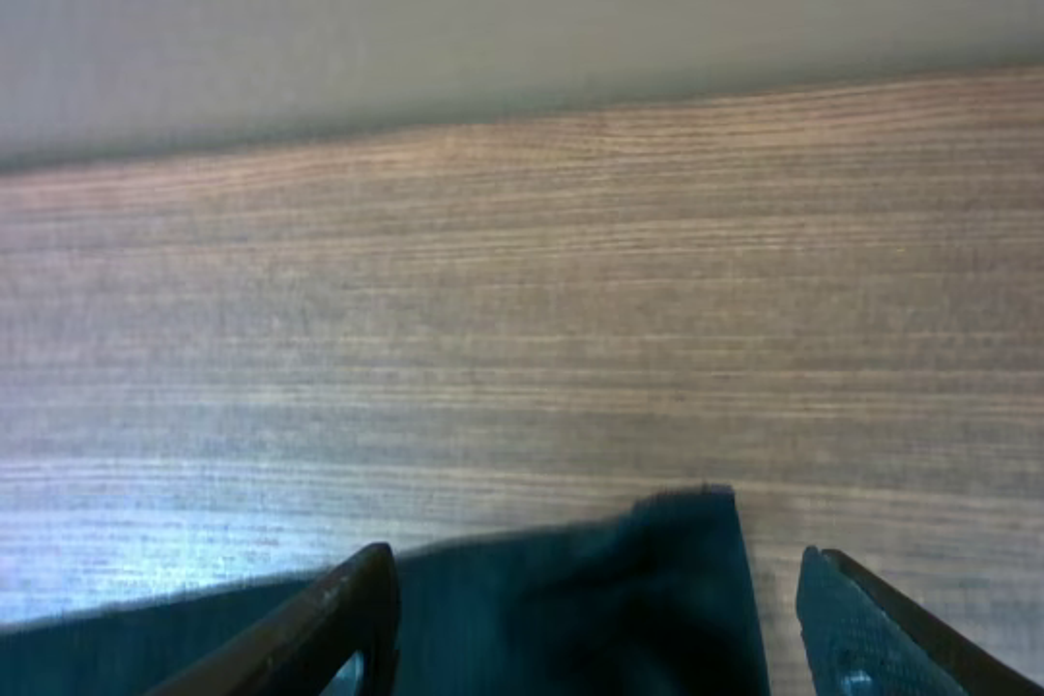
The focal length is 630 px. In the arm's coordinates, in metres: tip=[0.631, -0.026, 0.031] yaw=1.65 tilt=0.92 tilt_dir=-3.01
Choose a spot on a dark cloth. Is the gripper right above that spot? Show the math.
Dark cloth: at (604, 608)
Going straight down, the gripper lands at: (625, 603)
Error right in the picture ≈ -0.005 m
Error up in the picture ≈ -0.002 m
Picture right, in the arm's axes = (cos(yaw), sin(yaw)) = (cos(1.65), sin(1.65)) = (-0.079, 0.997)
Picture up, in the arm's axes = (-sin(yaw), cos(yaw)) = (-0.997, -0.079)
Move = error right · picture right + error up · picture up = -0.005 · (-0.079, 0.997) + (-0.002) · (-0.997, -0.079) = (0.002, -0.005) m
Goal = tip + move = (0.631, -0.026) + (0.002, -0.005) = (0.633, -0.031) m
Distance to move = √(0.002² + (-0.005)²) = 0.005 m
Lined up (within 0.02 m)? 0.005 < 0.02, so yes
